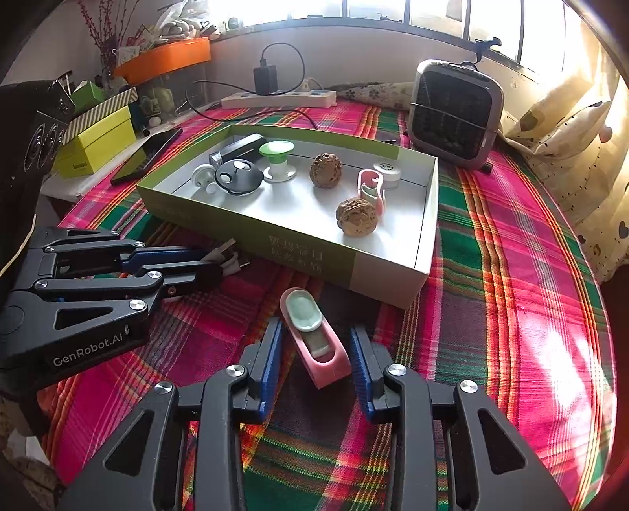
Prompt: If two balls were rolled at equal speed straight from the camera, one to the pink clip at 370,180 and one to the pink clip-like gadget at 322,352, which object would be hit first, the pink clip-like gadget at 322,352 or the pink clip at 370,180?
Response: The pink clip-like gadget

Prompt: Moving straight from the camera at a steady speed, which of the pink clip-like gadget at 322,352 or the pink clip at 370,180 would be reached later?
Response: The pink clip

